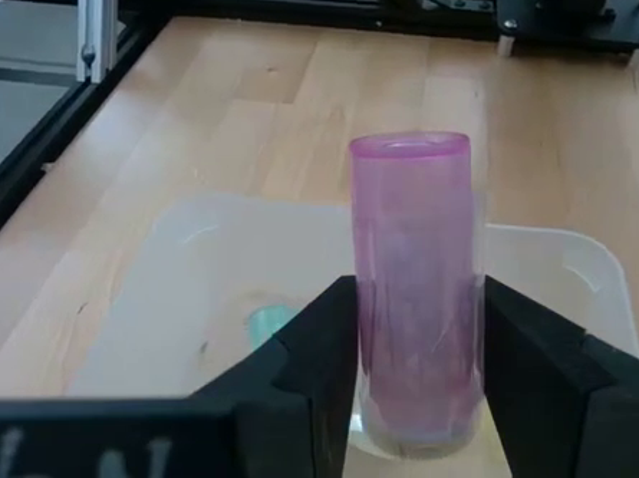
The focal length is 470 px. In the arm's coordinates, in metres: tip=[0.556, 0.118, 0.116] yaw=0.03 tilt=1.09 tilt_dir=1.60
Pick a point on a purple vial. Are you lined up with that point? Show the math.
Purple vial: at (412, 284)
Where the gripper would land if it went straight down: (424, 299)
Error right in the image ≈ -0.004 m
Error up in the image ≈ -0.009 m (as if seen from straight overhead; perspective puts the point's pixel above the landing spot)
Image right, in the arm's axes = (cos(yaw), sin(yaw)) = (cos(0.03), sin(0.03)) = (1.000, 0.030)
Image up, in the arm's axes = (-sin(yaw), cos(yaw)) = (-0.030, 1.000)
Move = error right × image right + error up × image up = -0.004 × (1.000, 0.030) + (-0.009) × (-0.030, 1.000) = (-0.004, -0.009) m
New position = tip + move = (0.556, 0.118) + (-0.004, -0.009) = (0.552, 0.109) m
Distance to move = √((-0.004)² + (-0.009)²) = 0.010 m
Lined up (within 0.02 m)? 0.010 < 0.02, so yes
